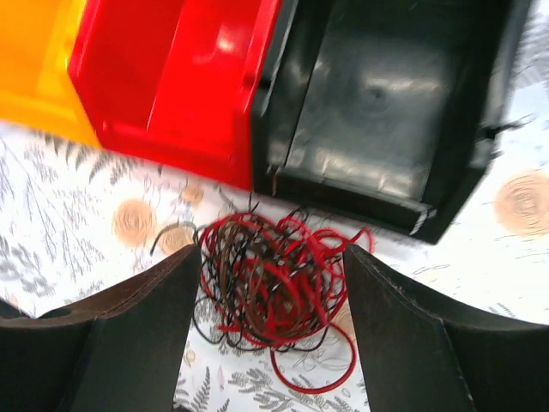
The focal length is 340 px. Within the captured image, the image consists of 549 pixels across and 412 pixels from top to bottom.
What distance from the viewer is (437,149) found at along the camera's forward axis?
0.746ft

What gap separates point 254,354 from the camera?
25.0 centimetres

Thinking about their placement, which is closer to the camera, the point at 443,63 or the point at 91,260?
the point at 443,63

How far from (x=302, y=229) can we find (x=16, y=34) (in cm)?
28.3

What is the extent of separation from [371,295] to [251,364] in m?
0.17

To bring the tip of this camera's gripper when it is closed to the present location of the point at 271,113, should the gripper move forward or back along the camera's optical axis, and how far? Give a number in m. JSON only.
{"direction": "forward", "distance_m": 0.035}

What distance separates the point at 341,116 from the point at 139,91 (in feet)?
0.51

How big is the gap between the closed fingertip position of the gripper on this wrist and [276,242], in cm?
7.2

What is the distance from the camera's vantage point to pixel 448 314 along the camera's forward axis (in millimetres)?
73

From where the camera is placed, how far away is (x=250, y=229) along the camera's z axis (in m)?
0.23

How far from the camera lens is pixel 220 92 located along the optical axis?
0.27m

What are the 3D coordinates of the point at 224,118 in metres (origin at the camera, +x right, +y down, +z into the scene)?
(-0.039, -0.071, 0.263)

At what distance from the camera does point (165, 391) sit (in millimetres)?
103

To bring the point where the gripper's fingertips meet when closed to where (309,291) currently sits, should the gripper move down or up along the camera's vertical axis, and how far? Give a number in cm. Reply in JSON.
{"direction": "down", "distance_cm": 3.1}

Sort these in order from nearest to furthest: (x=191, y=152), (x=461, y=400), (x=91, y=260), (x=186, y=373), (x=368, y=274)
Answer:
(x=461, y=400) < (x=368, y=274) < (x=191, y=152) < (x=186, y=373) < (x=91, y=260)

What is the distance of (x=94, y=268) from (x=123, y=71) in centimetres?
16.0

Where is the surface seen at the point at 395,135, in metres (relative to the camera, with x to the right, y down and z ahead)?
(0.085, -0.053, 0.237)

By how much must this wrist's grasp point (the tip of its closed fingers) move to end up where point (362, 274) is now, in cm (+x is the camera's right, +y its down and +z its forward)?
(3.2, 0.3, -3.1)

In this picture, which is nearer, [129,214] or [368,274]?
[368,274]

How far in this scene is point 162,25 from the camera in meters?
0.26

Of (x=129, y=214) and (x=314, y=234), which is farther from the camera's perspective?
(x=129, y=214)

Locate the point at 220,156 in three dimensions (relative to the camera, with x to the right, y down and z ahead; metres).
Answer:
(-0.035, -0.034, 0.214)

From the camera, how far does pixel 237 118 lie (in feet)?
0.61

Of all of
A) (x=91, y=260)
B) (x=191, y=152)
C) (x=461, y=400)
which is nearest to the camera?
(x=461, y=400)

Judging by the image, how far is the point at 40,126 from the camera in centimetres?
26.1

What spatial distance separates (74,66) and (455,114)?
0.23m

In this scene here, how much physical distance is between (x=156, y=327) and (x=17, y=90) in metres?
0.30
